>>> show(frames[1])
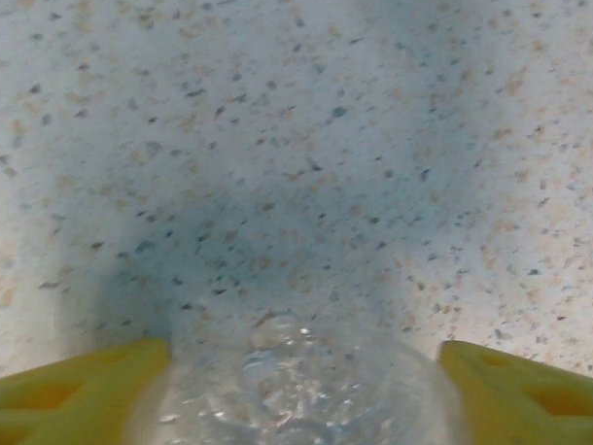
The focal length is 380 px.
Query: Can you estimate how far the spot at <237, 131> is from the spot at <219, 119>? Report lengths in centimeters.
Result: ~0.5 centimetres
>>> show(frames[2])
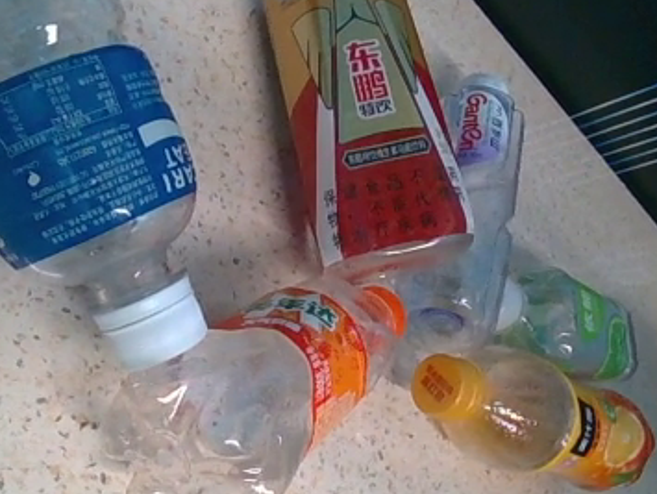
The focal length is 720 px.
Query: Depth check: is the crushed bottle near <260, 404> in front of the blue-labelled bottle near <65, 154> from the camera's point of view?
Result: No
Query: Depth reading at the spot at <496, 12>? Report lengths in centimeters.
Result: ~57.3 centimetres
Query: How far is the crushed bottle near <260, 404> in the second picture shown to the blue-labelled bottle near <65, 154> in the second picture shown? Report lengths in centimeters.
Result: ~9.1 centimetres
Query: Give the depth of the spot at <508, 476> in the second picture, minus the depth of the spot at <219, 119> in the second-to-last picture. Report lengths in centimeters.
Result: 33.8 centimetres
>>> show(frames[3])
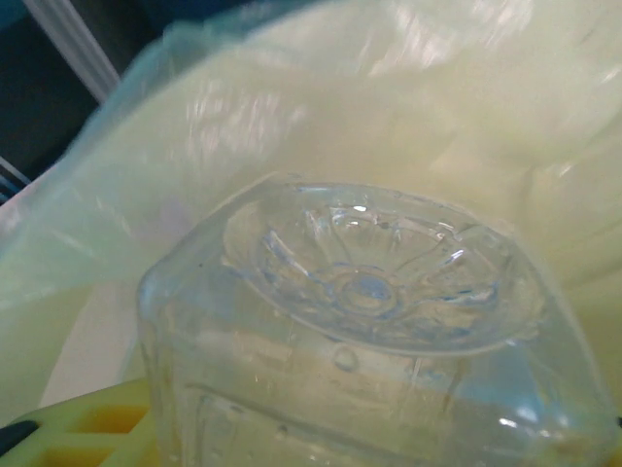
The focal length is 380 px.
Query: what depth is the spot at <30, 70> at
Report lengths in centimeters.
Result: ~47.9 centimetres
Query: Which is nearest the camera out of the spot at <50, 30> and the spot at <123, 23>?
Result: The spot at <123, 23>
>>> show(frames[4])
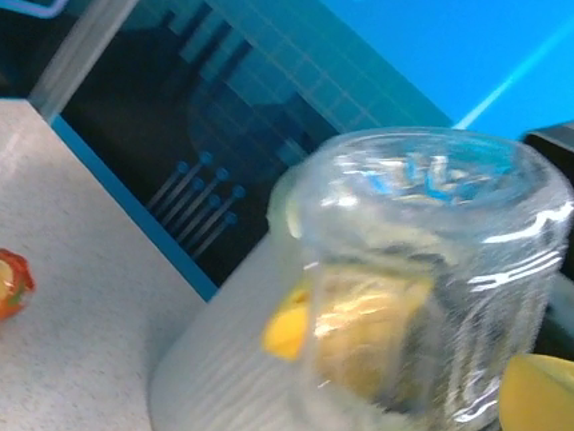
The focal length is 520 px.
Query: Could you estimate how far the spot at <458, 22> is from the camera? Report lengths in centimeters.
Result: ~65.6 centimetres
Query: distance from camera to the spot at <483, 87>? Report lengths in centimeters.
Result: ~66.3 centimetres
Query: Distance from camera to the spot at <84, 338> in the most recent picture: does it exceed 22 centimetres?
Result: Yes
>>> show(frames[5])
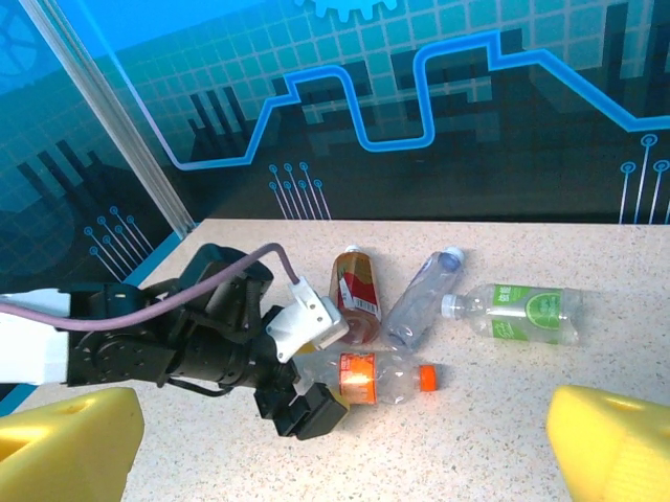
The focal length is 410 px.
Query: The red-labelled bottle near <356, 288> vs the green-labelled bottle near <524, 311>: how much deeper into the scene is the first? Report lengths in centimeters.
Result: ~9.1 centimetres
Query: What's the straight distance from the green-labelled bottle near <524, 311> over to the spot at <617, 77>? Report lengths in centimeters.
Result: ~31.4 centimetres
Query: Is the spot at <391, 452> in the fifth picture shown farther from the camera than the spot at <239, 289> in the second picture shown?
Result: Yes
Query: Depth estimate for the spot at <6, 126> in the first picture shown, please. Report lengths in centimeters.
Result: ~8.2 centimetres
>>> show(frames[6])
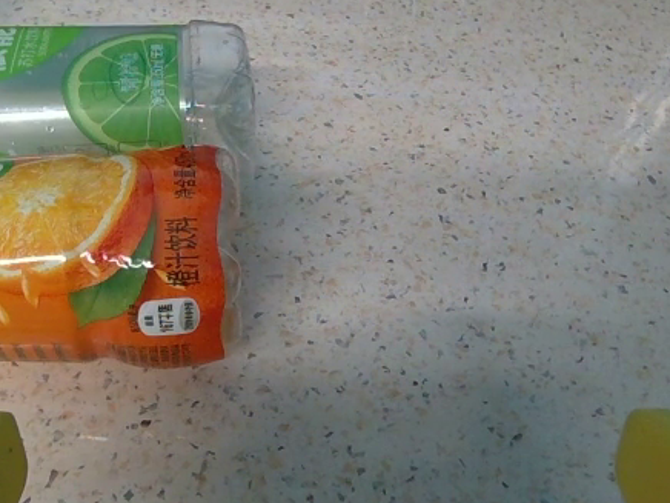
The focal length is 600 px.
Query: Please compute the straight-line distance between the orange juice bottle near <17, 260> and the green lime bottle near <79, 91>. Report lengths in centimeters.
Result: ~6.5 centimetres
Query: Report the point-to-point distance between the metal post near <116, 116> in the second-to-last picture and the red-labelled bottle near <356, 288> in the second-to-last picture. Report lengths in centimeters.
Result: ~69.1 centimetres
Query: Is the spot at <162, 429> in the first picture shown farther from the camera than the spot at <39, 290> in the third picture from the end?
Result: No
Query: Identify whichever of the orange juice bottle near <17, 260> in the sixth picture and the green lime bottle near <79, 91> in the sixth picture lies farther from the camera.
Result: The green lime bottle
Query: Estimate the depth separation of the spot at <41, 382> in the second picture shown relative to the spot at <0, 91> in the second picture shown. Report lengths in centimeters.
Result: ~4.2 centimetres
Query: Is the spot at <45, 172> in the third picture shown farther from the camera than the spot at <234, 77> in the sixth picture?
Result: Yes
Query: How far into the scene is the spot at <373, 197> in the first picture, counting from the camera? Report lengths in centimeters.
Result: ~11.1 centimetres
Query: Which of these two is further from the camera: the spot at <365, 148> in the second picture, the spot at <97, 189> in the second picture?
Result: The spot at <365, 148> in the second picture
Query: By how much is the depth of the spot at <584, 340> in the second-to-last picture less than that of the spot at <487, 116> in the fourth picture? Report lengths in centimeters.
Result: 19.0 centimetres
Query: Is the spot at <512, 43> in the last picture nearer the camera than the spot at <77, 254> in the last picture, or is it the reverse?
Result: The spot at <77, 254> in the last picture
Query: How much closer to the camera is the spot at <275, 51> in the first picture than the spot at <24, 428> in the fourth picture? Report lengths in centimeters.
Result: 31.9 centimetres
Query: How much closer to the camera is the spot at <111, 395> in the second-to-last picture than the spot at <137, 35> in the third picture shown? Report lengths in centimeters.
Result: 32.4 centimetres
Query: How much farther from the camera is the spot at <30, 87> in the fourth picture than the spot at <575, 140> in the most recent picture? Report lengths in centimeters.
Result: 51.0 centimetres
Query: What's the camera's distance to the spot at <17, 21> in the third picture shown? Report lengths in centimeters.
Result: ~44.5 centimetres
